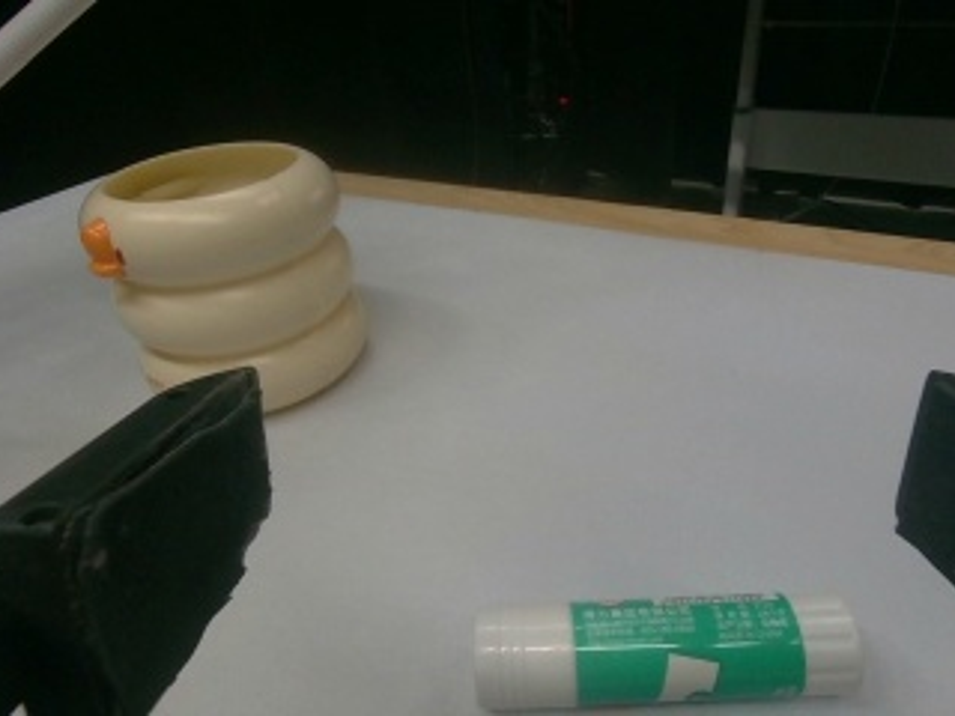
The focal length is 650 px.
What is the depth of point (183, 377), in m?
0.269
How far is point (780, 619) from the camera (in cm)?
16.4
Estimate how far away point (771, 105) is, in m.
1.616
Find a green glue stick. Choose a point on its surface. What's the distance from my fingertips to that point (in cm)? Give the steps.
Where the fingertips would meet: pixel (566, 395), depth ≈ 11.2 cm
Green glue stick: pixel (684, 648), depth ≈ 16.1 cm
Forward = object depth − fingertip depth = 16.1 − 11.2 = 4.9 cm
Right of the fingertips ≈ 3.3 cm
Down from the fingertips ≈ 6.6 cm
Total distance = √(forward² + right² + down²) = √(4.9² + 3.3² + 6.6²) = 8.9 cm
